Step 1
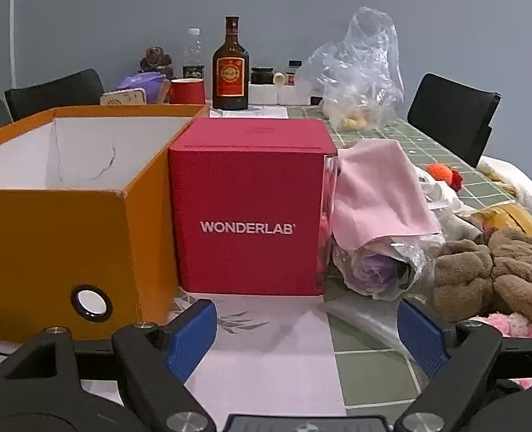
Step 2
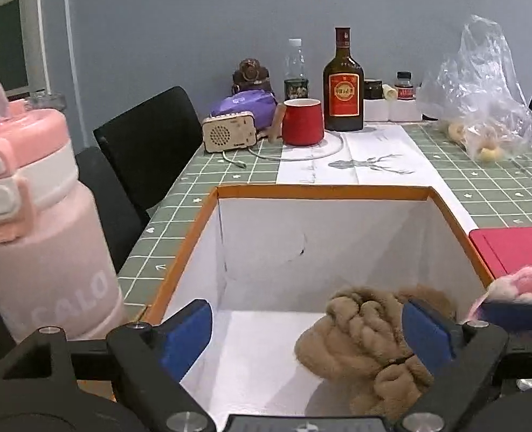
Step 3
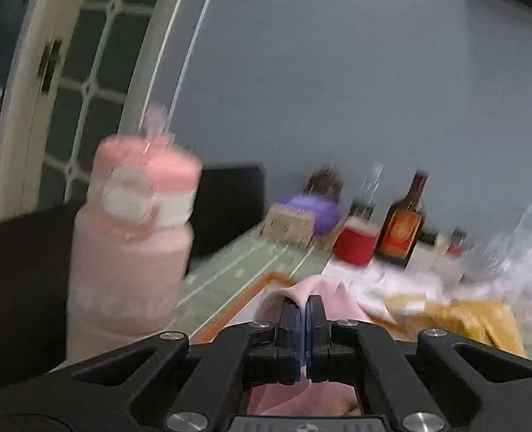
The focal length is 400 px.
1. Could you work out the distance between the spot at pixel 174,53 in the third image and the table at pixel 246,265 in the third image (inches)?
About 31.5 inches
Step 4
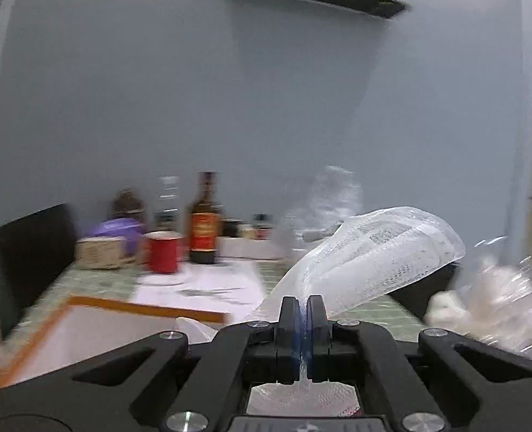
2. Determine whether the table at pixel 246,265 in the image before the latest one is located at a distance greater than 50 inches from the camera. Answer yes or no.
No
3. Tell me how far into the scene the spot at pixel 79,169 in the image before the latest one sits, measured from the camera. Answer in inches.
About 59.8 inches
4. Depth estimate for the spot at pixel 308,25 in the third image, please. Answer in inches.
About 42.0 inches
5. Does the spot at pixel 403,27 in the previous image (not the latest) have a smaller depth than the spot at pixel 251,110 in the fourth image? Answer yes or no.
Yes
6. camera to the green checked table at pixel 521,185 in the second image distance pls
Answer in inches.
About 24.0 inches
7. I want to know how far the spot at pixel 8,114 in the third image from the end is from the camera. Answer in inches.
About 6.5 inches
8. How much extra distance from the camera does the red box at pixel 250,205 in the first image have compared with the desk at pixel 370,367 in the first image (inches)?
About 1.9 inches
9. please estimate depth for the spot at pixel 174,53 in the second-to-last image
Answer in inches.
About 46.6 inches
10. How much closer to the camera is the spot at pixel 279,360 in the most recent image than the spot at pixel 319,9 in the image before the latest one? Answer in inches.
37.5 inches
